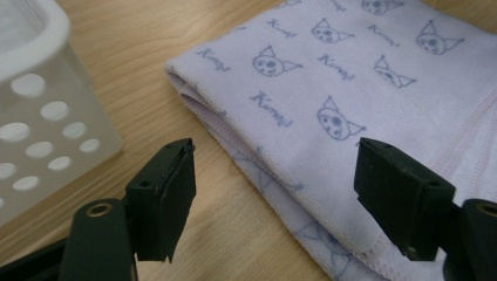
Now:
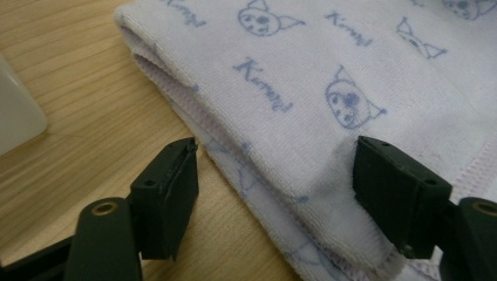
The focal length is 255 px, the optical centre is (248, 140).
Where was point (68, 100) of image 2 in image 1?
[134, 127]
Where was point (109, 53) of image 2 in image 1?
[160, 92]
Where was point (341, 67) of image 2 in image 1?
[329, 97]
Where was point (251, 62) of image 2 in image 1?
[262, 94]
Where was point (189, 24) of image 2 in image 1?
[218, 69]
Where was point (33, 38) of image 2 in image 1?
[107, 84]
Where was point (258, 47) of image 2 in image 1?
[269, 86]
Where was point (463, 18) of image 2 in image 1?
[432, 53]
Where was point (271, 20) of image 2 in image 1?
[277, 64]
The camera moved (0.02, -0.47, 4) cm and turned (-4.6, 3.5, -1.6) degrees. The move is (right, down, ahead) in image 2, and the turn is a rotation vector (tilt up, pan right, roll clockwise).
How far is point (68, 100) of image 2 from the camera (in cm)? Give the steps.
Same point in image 1: (134, 127)
Lens distortion: small
With the camera's turn undone = (134, 127) rotated by (4.6, -3.5, 1.6) degrees = (114, 102)
Disparity in x = 114 − 68 = 46 px
Pixels from centre = 114 − 248 = -134 px
Depth = (focal length × move right − pixels from centre × move ahead) / disparity = (255 × 0.02 − (-134) × 4) / 46 = (5.1 − (-536)) / 46 = 541.1 / 46 = 11.8 cm
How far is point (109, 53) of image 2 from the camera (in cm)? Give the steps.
Same point in image 1: (160, 92)
Lens distortion: small
With the camera's turn undone = (160, 92) rotated by (4.6, -3.5, 1.6) degrees = (142, 66)
Disparity in x = 142 − 109 = 33 px
Pixels from centre = 142 − 248 = -106 px
Depth = (focal length × move right − pixels from centre × move ahead) / disparity = (255 × 0.02 − (-106) × 4) / 33 = (5.1 − (-424)) / 33 = 429.1 / 33 = 13.0 cm
